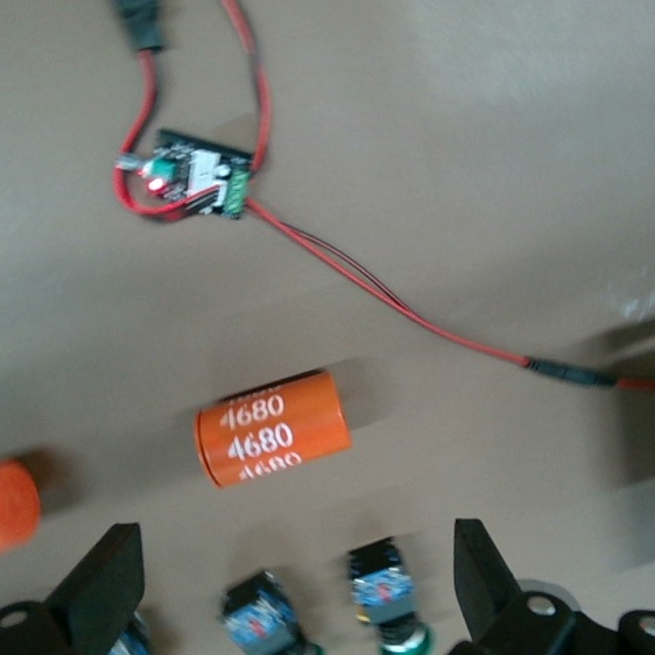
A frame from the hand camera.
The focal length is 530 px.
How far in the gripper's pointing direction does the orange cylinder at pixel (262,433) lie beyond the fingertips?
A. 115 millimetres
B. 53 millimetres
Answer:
A
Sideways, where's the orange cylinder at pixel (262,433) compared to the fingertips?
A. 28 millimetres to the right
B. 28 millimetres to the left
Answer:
B
